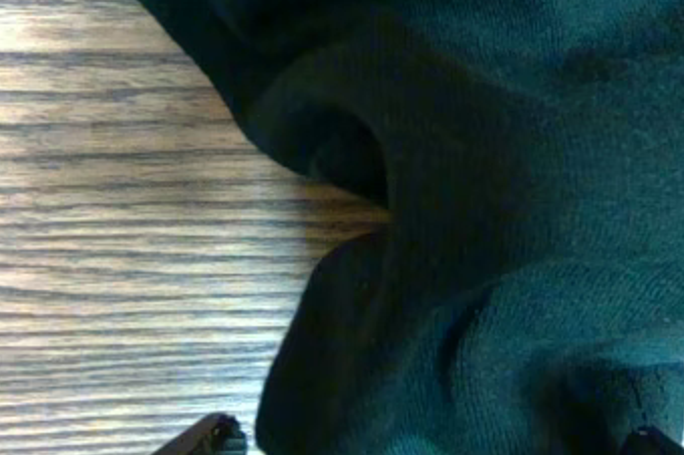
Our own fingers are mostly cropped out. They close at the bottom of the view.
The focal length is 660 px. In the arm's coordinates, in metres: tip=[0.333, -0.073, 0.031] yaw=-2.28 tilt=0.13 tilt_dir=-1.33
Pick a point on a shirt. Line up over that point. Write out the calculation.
Shirt: pixel (455, 439)
Spot straight below the gripper: (426, 443)
Offset right in the image ≈ 0.004 m
Offset up in the image ≈ 0.000 m
Image right, in the arm's axes = (cos(yaw), sin(yaw)) = (cos(-2.28), sin(-2.28)) = (-0.651, -0.759)
Image up, in the arm's axes = (-sin(yaw), cos(yaw)) = (0.759, -0.651)
Move = offset right · image right + offset up · image up = 0.004 · (-0.651, -0.759) + 0.000 · (0.759, -0.651) = (-0.003, -0.003) m
Goal = tip + move = (0.333, -0.073) + (-0.003, -0.003) = (0.330, -0.076) m
Distance to move = √((-0.003)² + (-0.003)²) = 0.004 m
Lined up before moving (within 0.02 m)? 0.004 < 0.02, so yes
